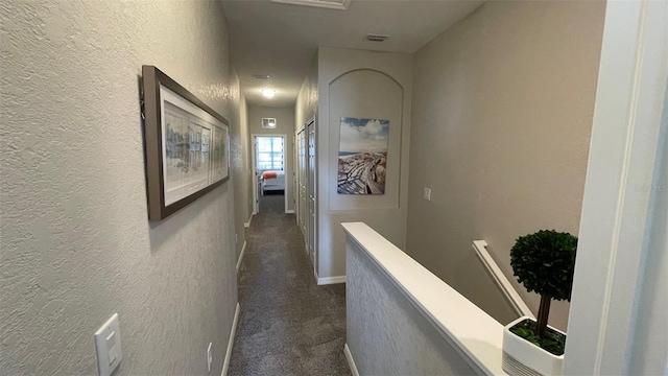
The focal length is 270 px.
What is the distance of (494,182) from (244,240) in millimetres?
3661

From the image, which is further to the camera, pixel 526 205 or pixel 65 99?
pixel 526 205

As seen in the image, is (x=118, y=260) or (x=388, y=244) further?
(x=388, y=244)

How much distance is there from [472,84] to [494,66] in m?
0.23

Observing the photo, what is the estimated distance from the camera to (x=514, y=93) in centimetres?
186

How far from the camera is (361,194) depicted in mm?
3225

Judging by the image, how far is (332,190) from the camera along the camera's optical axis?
10.3ft

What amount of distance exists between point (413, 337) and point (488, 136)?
168 centimetres

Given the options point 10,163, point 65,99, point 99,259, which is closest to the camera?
point 10,163

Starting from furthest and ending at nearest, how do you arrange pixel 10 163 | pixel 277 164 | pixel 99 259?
pixel 277 164 → pixel 99 259 → pixel 10 163

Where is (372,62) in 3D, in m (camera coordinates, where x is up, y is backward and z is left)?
(1.41, -3.06, -0.43)

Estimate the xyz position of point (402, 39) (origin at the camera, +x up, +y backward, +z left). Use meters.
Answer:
(1.49, -2.74, -0.69)

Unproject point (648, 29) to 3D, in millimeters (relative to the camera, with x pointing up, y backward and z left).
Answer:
(198, -342, -394)

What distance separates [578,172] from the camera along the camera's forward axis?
145 cm

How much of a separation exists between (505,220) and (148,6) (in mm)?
2232

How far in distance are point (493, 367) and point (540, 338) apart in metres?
0.12

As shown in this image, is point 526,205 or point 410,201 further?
point 410,201

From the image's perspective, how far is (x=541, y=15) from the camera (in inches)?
64.7

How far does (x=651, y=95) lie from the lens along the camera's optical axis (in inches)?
13.5

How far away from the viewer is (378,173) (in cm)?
323

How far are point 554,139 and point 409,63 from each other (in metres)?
2.00

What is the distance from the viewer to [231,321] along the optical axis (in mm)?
2186

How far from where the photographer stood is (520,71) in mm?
1806
